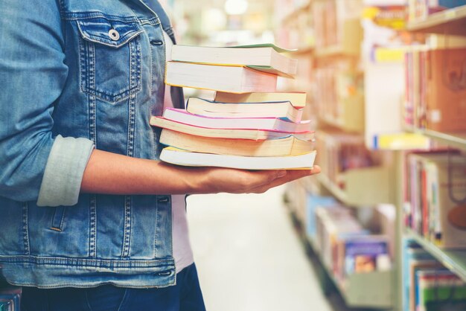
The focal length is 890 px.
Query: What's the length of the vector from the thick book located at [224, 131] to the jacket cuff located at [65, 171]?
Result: 0.23 m or so.
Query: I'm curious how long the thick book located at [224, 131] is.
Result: 0.23 m or so.
